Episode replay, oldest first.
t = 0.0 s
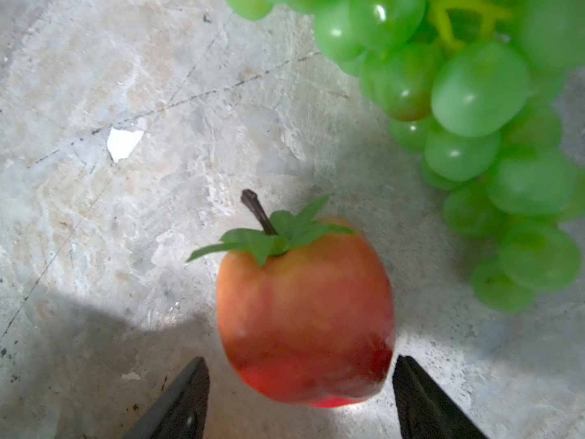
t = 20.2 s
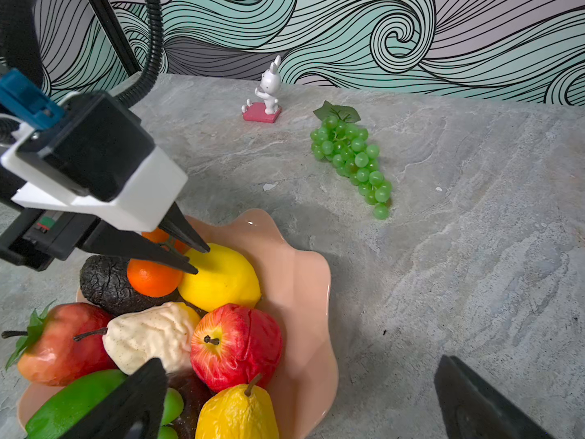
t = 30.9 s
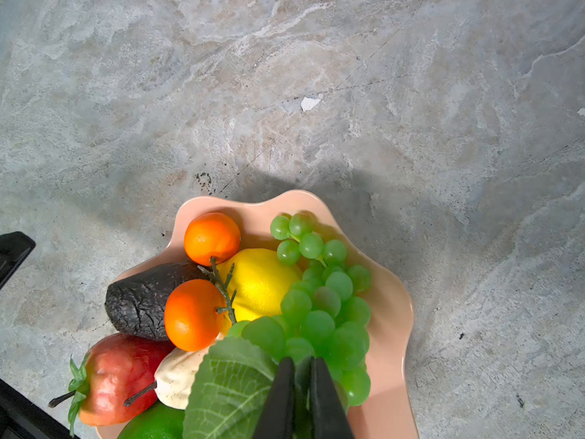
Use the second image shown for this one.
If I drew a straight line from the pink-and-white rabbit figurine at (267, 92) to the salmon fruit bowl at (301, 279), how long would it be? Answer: Close to 35.7 cm.
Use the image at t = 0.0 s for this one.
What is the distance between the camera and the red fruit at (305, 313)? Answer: I'd estimate 7.2 cm.
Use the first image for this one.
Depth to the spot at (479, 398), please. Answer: 11.1 cm or so.
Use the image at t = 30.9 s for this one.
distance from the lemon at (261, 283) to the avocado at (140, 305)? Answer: They're about 8.7 cm apart.
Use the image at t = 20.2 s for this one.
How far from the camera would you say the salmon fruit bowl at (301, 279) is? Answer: About 27.1 cm from the camera.
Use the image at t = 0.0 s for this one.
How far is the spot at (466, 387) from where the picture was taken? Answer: Maybe 11.2 cm.
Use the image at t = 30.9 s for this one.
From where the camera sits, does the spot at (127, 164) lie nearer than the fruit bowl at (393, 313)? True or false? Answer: false
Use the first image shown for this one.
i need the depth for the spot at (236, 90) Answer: Estimated at 12.1 cm.
